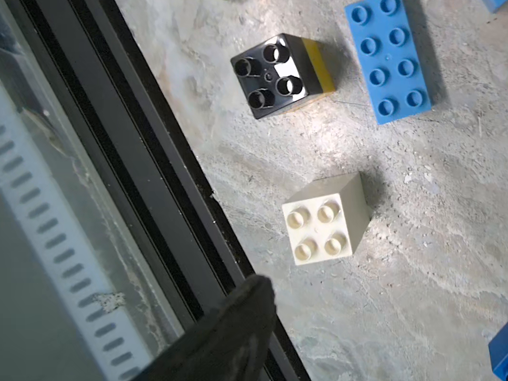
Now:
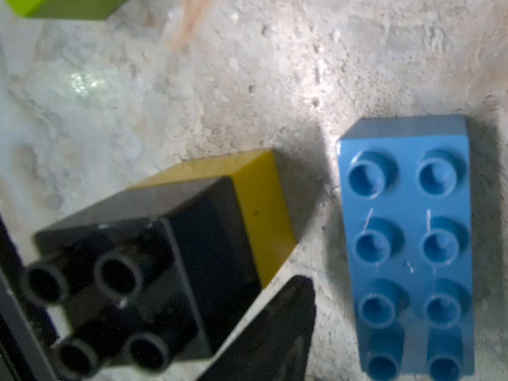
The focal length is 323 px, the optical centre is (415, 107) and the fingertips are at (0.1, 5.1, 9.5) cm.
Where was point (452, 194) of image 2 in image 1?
[397, 15]
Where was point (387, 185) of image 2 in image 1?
[368, 17]
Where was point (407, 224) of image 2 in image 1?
[381, 34]
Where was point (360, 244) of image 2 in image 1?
[362, 45]
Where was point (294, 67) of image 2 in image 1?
out of view
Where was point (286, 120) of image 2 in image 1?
[319, 24]
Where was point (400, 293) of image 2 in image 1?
[385, 70]
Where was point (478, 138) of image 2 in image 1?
[411, 3]
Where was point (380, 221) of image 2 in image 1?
[369, 36]
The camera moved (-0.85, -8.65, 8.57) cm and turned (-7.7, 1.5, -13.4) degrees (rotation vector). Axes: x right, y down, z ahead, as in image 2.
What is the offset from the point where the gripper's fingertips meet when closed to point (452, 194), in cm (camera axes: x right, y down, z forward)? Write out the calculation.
Same point in image 1: (397, 15)
Lens distortion: small, but non-square pixels can throw off triangulation
Depth ≈ 7.5 cm
Right of the camera = (x − centre x) × depth / focal length = (452 − 415) × 7.5 / 323 = 0.9 cm
Down from the camera = (y − centre y) × depth / focal length = (194 − 107) × 7.5 / 323 = 2.0 cm
Offset = (right, down, depth) − fingertips = (0.9, 2.0, 7.5) − (0.1, 5.1, 9.5) = (0.8, -3.1, -2.0) cm
Between the fingers? no
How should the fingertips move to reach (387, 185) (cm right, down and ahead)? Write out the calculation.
Same point in image 1: (368, 17)
Lens distortion: small, but non-square pixels can throw off triangulation
Depth ≈ 7.5 cm
Right of the camera = (x − centre x) × depth / focal length = (387 − 415) × 7.5 / 323 = -0.7 cm
Down from the camera = (y − centre y) × depth / focal length = (185 − 107) × 7.5 / 323 = 1.8 cm
Offset = (right, down, depth) − fingertips = (-0.7, 1.8, 7.5) − (0.1, 5.1, 9.5) = (-0.8, -3.3, -2.0) cm
Between the fingers? no
